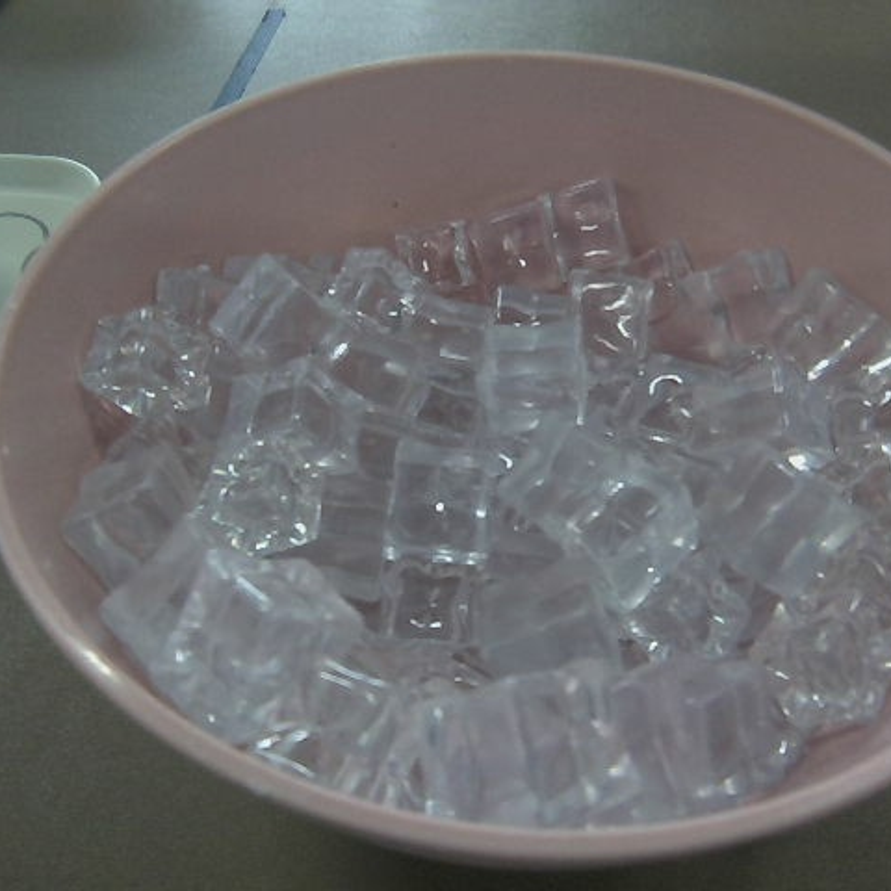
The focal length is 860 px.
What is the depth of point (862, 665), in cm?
16.1
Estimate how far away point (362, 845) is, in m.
0.195
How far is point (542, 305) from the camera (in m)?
0.232
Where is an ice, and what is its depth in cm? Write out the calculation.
Position in the image: (145, 362)
Edges: (94, 336), (208, 393)
Apparent size = √((208 − 94)² + (393 − 336)²) = 127 px
True size ≈ 2.7 cm
Depth = focal length × true size ÷ apparent size = 860 × 2.7 ÷ 127 = 18.3 cm
